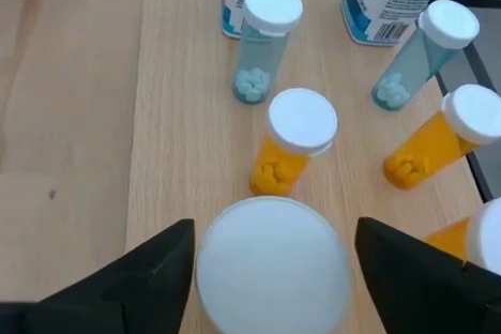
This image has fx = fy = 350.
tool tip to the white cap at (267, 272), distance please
2.1 cm, roughly.
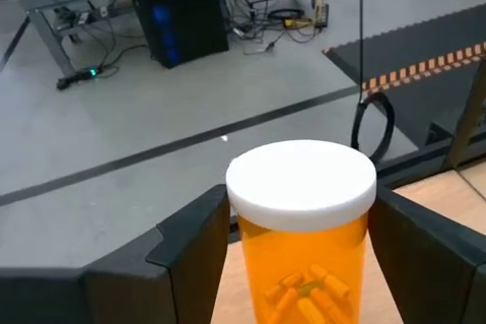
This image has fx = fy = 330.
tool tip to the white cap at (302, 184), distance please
1.9 cm, roughly.
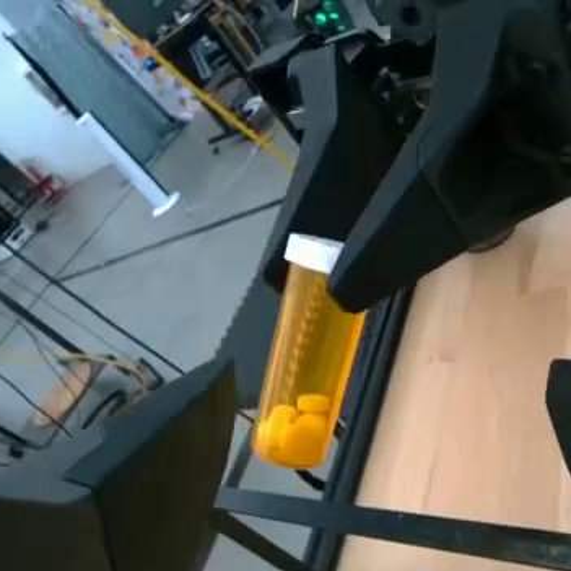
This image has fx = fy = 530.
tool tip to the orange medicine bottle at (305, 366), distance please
3.4 cm, roughly.
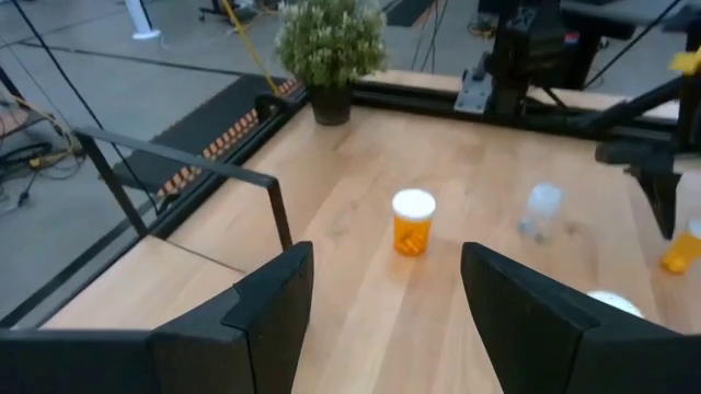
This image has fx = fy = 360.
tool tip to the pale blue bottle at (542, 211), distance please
34.2 cm, roughly.
